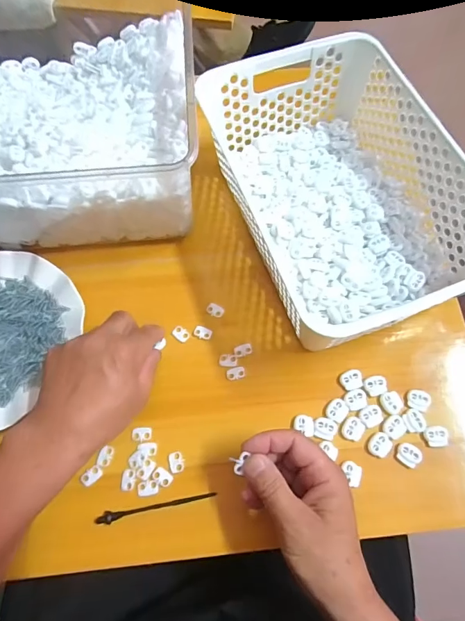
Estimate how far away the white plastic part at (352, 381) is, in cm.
39.4
